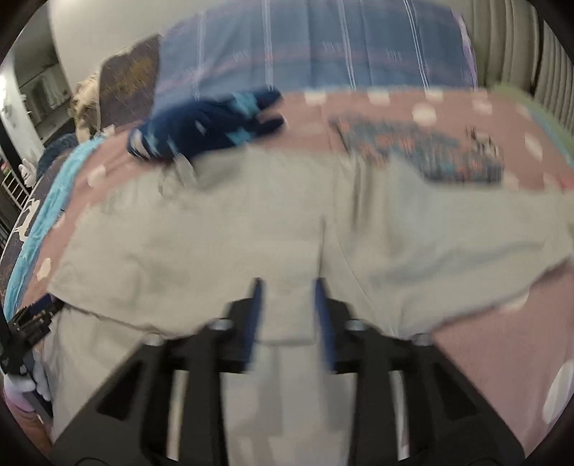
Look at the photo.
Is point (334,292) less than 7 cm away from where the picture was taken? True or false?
False.
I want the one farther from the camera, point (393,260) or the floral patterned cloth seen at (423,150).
The floral patterned cloth seen at (423,150).
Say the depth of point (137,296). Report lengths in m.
0.177 m.
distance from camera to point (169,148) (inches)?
10.5 in.
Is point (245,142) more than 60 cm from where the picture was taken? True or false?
False.
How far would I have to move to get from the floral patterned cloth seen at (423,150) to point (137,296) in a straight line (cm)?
34.8 cm.
